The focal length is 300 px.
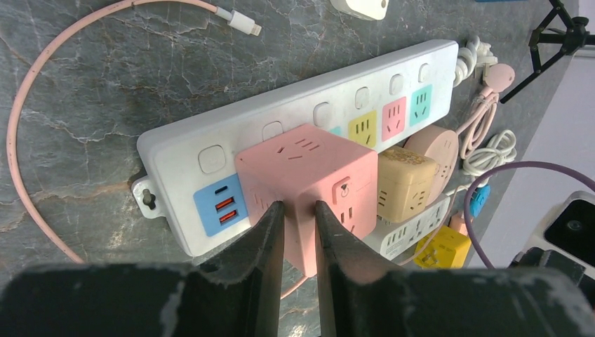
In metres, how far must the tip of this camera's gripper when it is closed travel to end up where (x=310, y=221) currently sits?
0.009

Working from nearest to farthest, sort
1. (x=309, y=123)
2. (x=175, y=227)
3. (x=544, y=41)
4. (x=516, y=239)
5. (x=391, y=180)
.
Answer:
(x=175, y=227) < (x=309, y=123) < (x=391, y=180) < (x=544, y=41) < (x=516, y=239)

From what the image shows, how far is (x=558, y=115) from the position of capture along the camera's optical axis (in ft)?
2.516

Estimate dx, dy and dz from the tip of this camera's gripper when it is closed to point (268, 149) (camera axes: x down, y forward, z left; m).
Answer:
(-0.030, 0.028, 0.018)

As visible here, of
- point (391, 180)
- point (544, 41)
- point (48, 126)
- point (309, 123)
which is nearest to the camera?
point (48, 126)

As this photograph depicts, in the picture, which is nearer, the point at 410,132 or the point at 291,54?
the point at 291,54

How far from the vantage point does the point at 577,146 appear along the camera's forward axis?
2.388 feet

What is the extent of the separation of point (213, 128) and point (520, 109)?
26.23 inches

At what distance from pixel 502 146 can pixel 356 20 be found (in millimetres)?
465

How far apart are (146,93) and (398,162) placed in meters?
0.213

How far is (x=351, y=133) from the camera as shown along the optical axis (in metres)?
0.238

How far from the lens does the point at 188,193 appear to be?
166mm

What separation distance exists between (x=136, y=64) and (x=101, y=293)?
0.155 m

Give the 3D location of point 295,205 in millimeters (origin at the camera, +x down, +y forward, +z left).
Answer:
(17, 143, 3)

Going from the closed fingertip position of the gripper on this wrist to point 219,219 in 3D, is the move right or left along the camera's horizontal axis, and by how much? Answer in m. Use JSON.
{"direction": "left", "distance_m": 0.049}

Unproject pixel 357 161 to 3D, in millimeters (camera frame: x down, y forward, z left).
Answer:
(-4, 157, -28)

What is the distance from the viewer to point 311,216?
0.491ft

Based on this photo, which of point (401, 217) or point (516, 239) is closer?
point (401, 217)

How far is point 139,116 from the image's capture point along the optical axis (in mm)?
165

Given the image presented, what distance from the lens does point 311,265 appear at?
0.162 meters

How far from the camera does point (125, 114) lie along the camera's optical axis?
0.160 m

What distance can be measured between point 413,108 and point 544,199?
68.9 cm

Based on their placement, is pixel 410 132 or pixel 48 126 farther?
pixel 410 132

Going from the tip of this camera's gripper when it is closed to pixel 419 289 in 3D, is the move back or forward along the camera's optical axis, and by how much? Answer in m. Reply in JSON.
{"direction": "back", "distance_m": 0.117}

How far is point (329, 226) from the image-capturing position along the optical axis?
0.106 metres

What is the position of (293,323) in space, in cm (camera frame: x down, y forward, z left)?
(17.1, 33.7, 1.0)

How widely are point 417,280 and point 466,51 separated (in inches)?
14.69
